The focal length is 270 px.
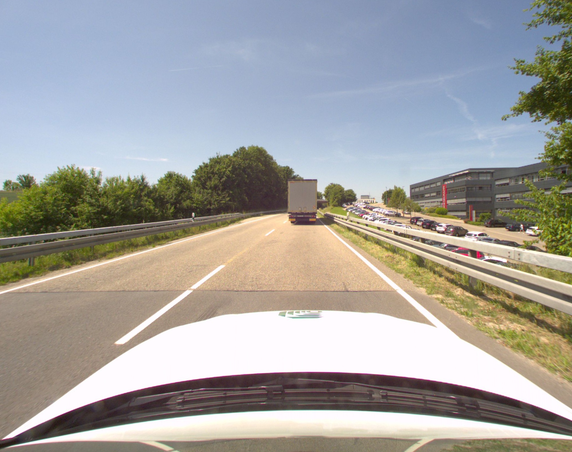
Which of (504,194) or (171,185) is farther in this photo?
(504,194)

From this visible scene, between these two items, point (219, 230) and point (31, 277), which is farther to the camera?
point (219, 230)

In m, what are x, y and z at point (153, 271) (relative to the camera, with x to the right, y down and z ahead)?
(-3.50, 1.17, 7.38)

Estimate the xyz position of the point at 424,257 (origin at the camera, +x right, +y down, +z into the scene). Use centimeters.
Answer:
(311, 69, 599)

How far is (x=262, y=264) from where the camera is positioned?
771 centimetres

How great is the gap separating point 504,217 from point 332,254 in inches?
249

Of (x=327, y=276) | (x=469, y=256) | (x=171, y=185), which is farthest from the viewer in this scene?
(x=171, y=185)

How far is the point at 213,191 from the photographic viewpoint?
4494 centimetres

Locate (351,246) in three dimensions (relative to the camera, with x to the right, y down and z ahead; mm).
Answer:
(2676, 824, 10831)

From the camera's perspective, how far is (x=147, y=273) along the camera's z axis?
23.4 feet

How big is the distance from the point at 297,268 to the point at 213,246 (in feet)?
18.3

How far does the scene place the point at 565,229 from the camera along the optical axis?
644 centimetres

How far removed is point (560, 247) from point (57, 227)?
95.9 feet

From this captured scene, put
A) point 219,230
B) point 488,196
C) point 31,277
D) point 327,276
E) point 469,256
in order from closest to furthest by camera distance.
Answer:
point 469,256 → point 327,276 → point 31,277 → point 219,230 → point 488,196

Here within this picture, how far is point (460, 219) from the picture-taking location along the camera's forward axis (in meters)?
70.5

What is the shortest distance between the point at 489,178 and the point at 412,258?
87.1m

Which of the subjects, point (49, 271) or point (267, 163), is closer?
point (49, 271)

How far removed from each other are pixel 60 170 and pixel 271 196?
57.6 meters

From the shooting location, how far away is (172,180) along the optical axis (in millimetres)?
38372

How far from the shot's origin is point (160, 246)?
12354 millimetres

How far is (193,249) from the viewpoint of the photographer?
424 inches

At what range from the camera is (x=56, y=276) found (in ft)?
23.2

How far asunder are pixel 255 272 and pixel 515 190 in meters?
68.0
